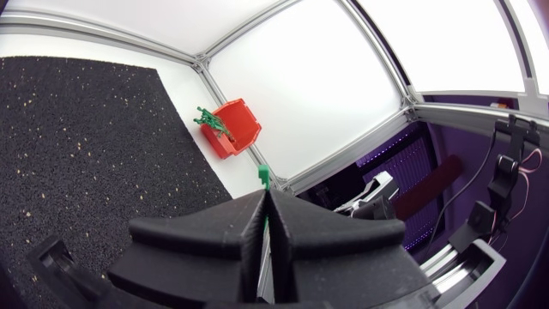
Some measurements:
From the viewpoint of this photo, the spot at (158, 207) is 279 millimeters away.
The photo places the spot at (133, 186) at a depth of 253 millimeters.
In this image, the depth of the red box at (236, 128) is roughly 753 millimeters.
In this photo, of the spot at (418, 33) and the spot at (359, 122), the one closer to the camera is the spot at (418, 33).
